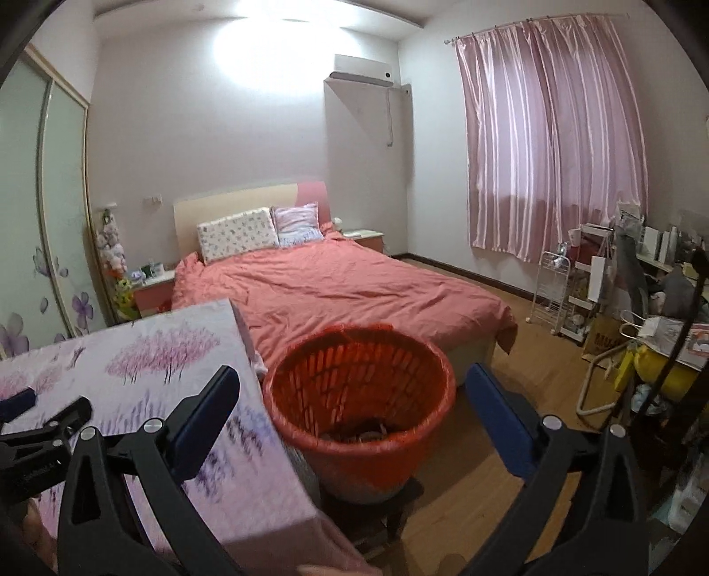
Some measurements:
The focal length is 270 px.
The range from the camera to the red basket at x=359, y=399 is 20 in.
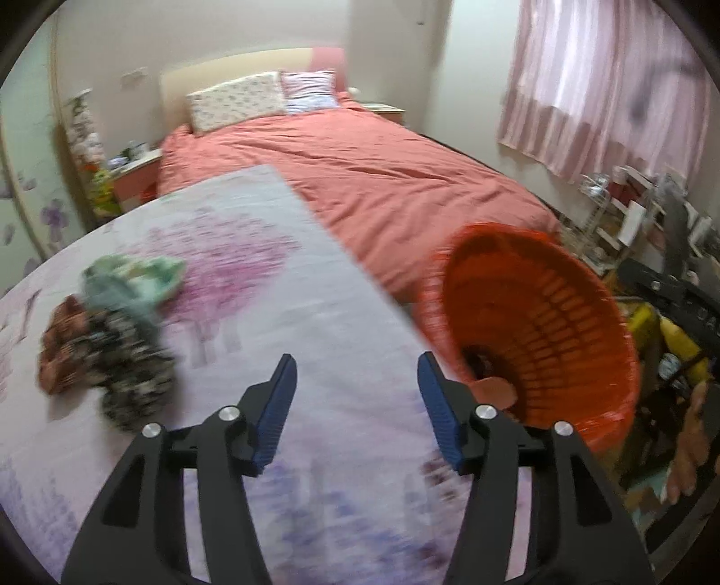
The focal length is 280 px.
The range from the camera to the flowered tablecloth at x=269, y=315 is 7 in.
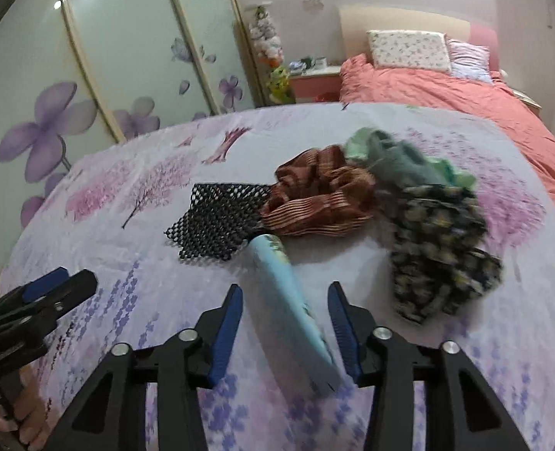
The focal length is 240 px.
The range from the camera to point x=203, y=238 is 7 in.
